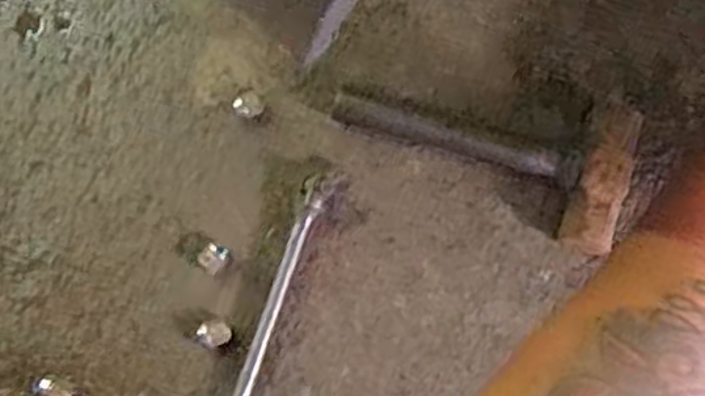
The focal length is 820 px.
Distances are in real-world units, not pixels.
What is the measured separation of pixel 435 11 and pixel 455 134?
0.120 meters

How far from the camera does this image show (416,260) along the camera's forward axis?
71.5 centimetres

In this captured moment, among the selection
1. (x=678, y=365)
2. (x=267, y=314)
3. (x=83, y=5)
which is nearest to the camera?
(x=678, y=365)

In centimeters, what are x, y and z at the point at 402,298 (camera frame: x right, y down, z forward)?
(4.4, 8.6, 70.9)

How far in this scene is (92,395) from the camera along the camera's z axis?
0.691 m

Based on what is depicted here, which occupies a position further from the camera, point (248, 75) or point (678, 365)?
point (248, 75)

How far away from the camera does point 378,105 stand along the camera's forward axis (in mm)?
735

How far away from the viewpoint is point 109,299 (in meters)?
0.707

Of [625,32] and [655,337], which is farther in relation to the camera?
[625,32]

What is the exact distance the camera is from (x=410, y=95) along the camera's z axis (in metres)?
0.740

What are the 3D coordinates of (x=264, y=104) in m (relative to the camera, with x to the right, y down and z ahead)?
(-0.079, -0.084, 0.736)

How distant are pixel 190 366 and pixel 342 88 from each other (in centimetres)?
27.4

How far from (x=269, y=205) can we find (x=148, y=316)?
0.139m

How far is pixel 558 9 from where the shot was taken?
75.8cm

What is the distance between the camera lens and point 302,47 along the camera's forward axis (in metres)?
0.743

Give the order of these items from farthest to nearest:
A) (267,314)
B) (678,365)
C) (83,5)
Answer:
(83,5) > (267,314) > (678,365)

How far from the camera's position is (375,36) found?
0.749 m

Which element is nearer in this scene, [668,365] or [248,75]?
[668,365]

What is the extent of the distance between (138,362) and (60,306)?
8.2cm

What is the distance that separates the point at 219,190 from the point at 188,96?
90mm

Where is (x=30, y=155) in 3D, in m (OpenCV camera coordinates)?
(-0.282, -0.037, 0.732)

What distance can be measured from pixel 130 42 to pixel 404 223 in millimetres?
298

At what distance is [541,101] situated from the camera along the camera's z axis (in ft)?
2.427
